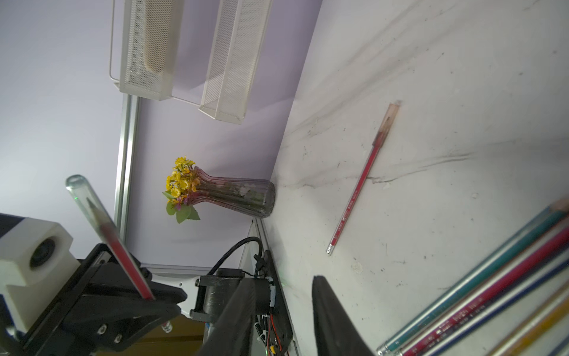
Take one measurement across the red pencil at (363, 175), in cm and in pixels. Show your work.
True span ≈ 19.8 cm
Opposite edges: (329, 255), (395, 104)
Span in pixels = √((395 − 329)² + (255 − 104)²) = 165 px
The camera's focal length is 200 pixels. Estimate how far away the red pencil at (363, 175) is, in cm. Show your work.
Distance = focal length × true span ÷ span in pixels = 200 × 19.8 ÷ 165 = 24.0 cm
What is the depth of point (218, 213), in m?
0.67
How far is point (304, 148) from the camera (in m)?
0.43
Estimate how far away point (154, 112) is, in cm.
52.4
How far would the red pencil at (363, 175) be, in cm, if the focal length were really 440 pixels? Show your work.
Distance = focal length × true span ÷ span in pixels = 440 × 19.8 ÷ 165 = 52.8 cm
